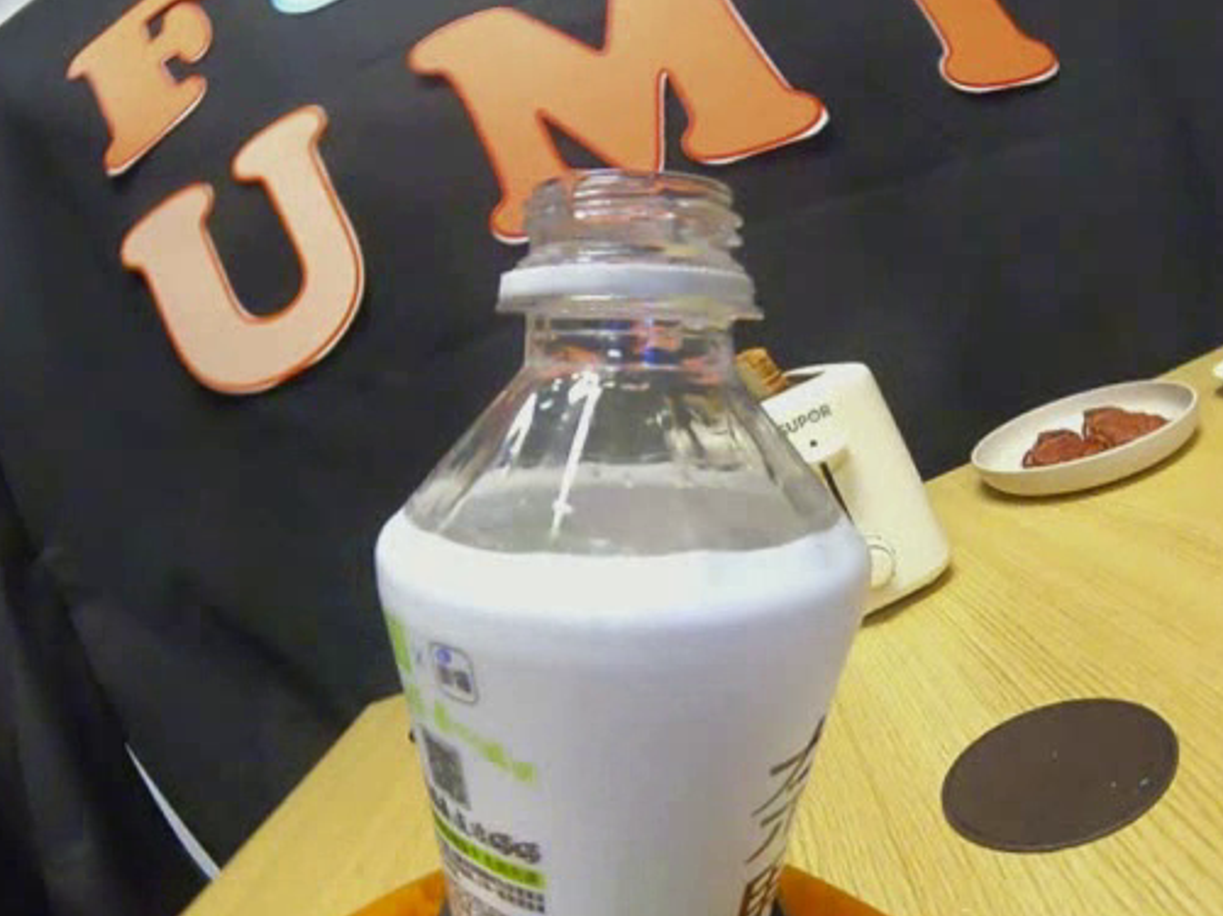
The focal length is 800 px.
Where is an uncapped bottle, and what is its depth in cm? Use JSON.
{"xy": [618, 707], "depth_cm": 7.7}
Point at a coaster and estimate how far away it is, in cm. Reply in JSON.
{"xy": [1060, 775], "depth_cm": 22.7}
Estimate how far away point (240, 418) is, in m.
0.814
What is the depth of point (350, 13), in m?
0.705
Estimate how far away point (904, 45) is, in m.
0.658
